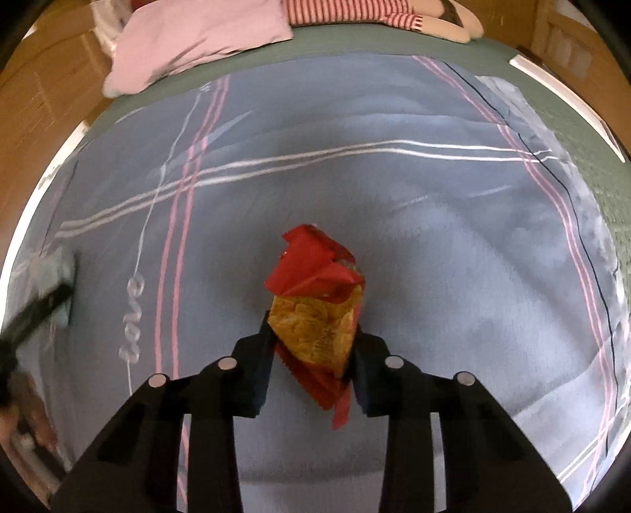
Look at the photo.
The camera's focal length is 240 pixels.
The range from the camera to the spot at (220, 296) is 0.136 m.
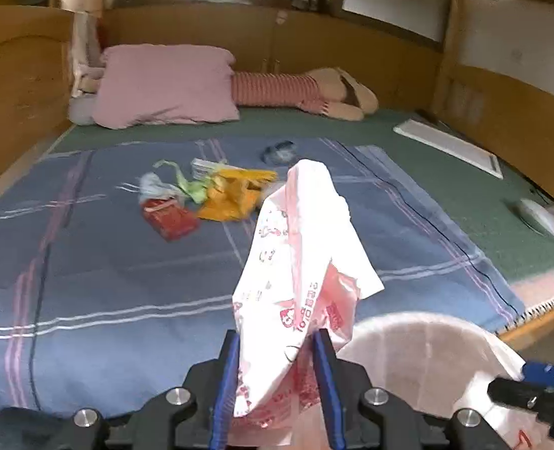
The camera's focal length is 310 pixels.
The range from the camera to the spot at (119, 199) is 0.512 m.
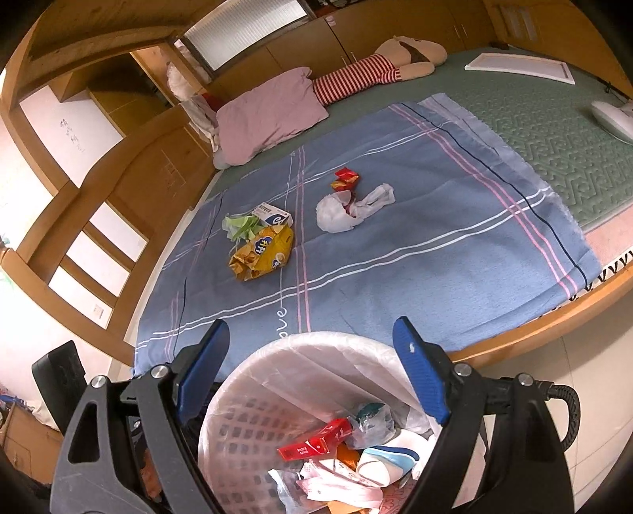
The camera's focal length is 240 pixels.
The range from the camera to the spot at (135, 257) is 0.661 m.
